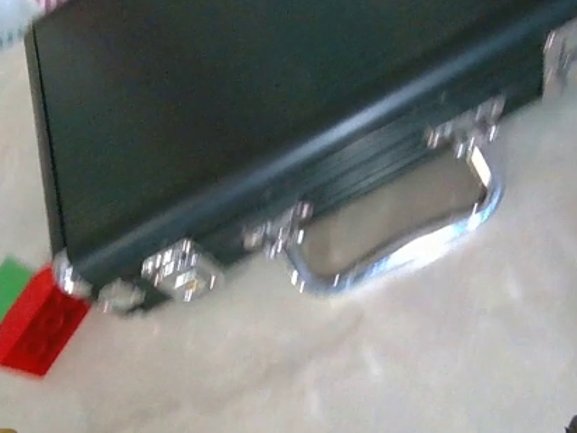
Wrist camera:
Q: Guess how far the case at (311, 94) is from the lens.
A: 0.237 metres
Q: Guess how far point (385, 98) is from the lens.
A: 0.224 metres
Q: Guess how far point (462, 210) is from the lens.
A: 0.249 metres
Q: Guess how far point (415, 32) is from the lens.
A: 0.231 metres
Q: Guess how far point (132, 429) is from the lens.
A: 0.270 metres
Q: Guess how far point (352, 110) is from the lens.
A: 0.227 metres
